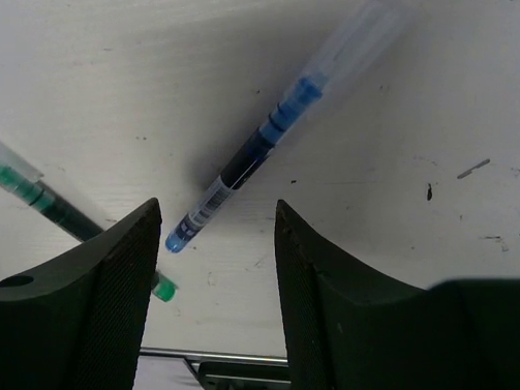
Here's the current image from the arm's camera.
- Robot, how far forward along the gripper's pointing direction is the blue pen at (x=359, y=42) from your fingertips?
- The blue pen at (x=359, y=42) is 20 millimetres ahead.
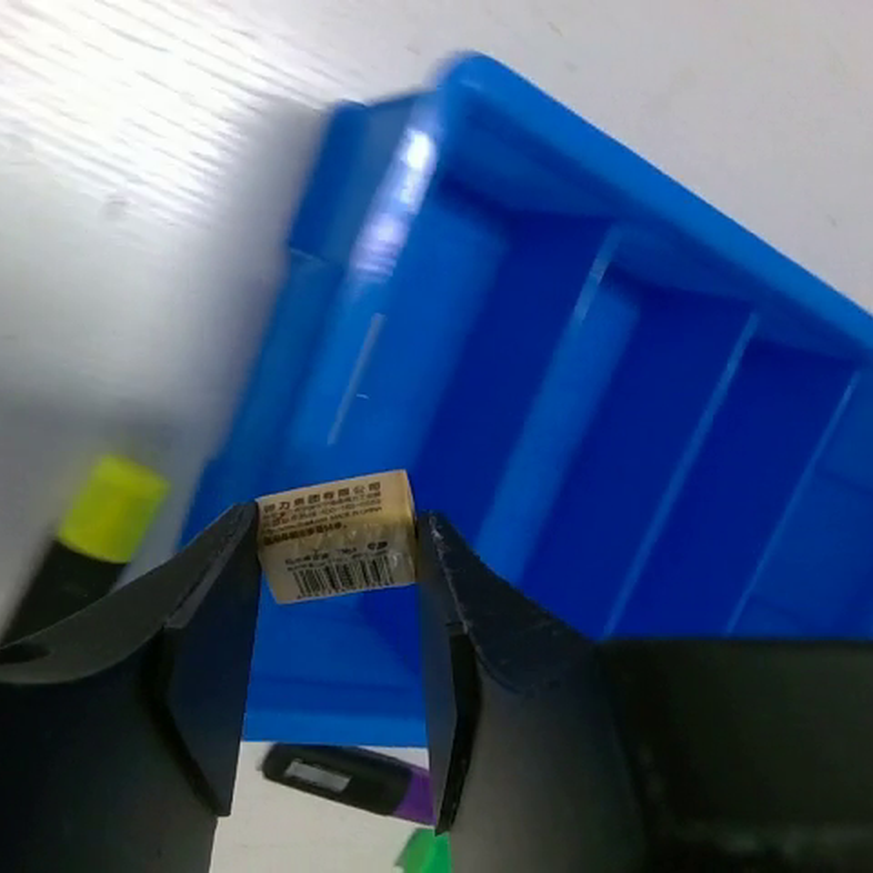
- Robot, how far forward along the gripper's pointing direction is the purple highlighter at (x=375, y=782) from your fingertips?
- The purple highlighter at (x=375, y=782) is 8 millimetres ahead.
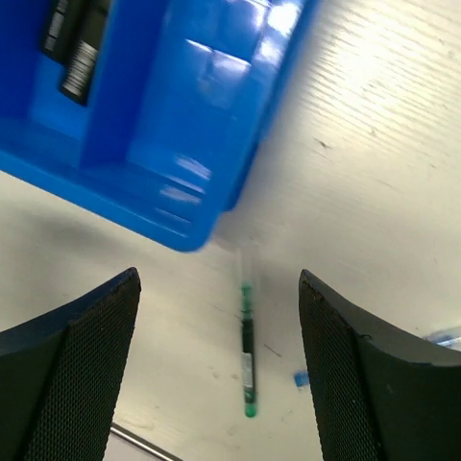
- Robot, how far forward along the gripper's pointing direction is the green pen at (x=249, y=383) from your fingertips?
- The green pen at (x=249, y=383) is 13 millimetres ahead.
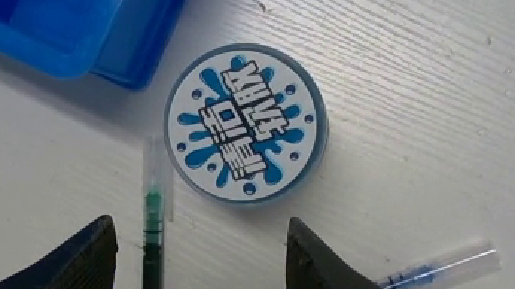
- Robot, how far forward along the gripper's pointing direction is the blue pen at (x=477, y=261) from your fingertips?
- The blue pen at (x=477, y=261) is 58 millimetres ahead.
